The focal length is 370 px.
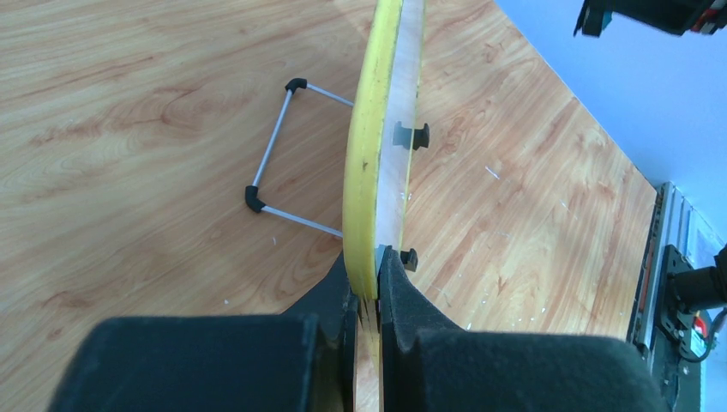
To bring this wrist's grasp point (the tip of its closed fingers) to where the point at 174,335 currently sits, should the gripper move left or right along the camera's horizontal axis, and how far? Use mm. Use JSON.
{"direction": "left", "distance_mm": 17}

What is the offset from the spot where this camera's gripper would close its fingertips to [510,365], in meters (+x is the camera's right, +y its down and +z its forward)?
(0.013, -0.005, -0.117)

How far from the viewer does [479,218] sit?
0.456 meters

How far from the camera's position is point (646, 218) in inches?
26.71

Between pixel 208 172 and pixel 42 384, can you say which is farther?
pixel 208 172

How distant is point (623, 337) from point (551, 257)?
154 millimetres

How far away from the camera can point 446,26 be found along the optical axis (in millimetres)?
597

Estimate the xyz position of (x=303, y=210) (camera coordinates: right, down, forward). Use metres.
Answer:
(-0.061, 0.001, 0.341)

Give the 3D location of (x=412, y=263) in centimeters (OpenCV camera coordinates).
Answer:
(4.0, 5.0, 34.6)

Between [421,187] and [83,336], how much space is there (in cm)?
32.8

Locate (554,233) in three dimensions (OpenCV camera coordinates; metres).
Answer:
(0.260, 0.032, 0.519)

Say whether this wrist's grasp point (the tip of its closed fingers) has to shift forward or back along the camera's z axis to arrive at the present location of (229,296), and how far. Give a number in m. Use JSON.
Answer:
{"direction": "forward", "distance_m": 0.133}

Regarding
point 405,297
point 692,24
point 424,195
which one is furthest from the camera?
point 424,195

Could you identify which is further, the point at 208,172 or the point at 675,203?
the point at 675,203

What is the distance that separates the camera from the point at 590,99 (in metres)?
0.808

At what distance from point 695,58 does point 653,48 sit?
0.069m

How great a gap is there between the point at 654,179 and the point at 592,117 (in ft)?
0.789

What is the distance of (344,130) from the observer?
0.402m

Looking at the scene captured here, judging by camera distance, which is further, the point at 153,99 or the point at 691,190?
the point at 691,190

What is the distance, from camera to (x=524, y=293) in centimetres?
44.3

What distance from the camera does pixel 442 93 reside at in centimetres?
52.0

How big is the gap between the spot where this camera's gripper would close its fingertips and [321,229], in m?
0.197

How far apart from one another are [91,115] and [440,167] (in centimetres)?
34.9

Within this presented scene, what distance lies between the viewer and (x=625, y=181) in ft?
2.282

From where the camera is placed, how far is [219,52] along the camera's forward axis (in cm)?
36.3

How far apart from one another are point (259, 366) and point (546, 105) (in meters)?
0.736

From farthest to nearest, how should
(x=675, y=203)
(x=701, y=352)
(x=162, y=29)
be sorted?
1. (x=675, y=203)
2. (x=701, y=352)
3. (x=162, y=29)
